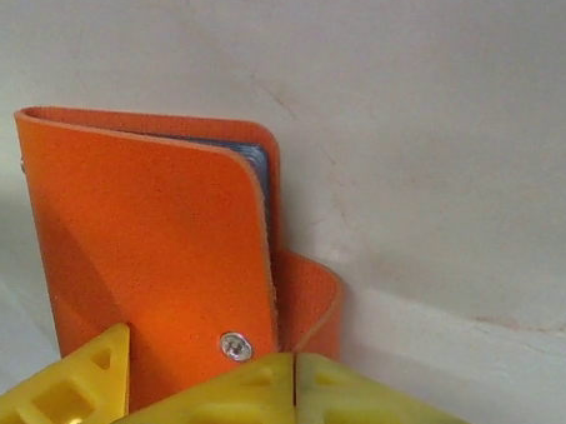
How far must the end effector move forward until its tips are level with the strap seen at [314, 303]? 0.9 inches
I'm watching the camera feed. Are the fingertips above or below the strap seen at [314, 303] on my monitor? below
